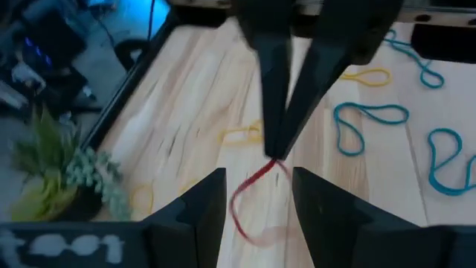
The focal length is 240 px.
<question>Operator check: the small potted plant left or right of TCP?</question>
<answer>Left, I think.</answer>
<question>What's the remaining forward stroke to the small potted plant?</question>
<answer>152 mm forward.</answer>
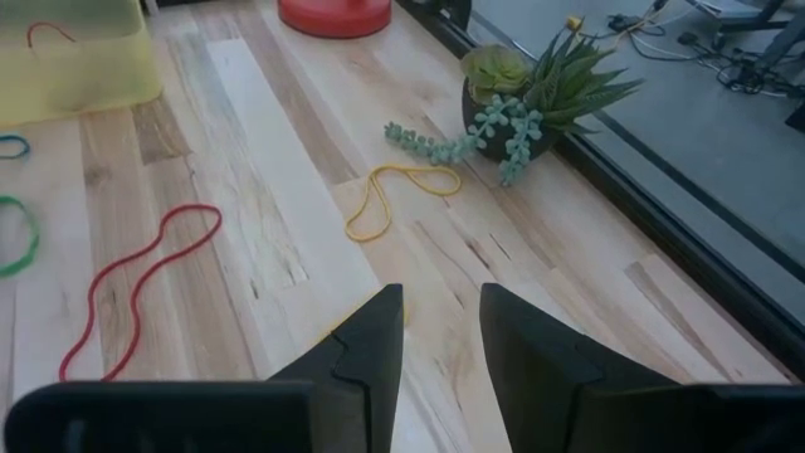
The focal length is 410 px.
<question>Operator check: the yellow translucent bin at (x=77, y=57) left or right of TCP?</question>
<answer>Left, I think.</answer>
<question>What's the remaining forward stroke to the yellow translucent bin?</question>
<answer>268 mm forward.</answer>
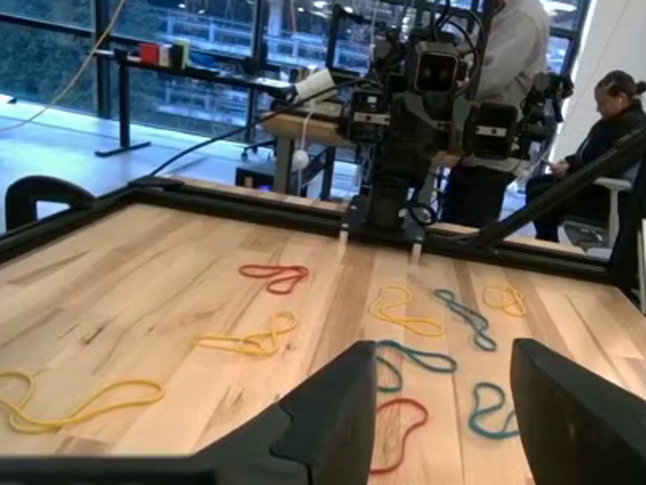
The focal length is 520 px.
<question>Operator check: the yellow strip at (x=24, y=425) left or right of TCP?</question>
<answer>Left, I think.</answer>
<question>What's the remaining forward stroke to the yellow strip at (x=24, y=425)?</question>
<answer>169 mm forward.</answer>
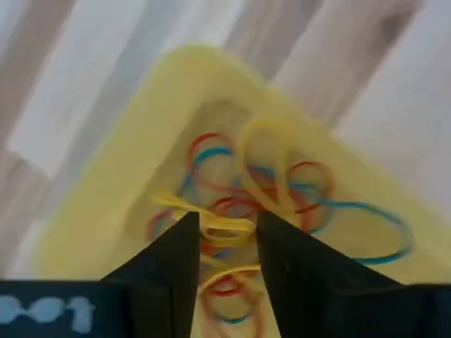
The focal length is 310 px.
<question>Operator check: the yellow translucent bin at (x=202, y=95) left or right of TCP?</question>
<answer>Left, I think.</answer>
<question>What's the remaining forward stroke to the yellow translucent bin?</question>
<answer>88 mm forward.</answer>
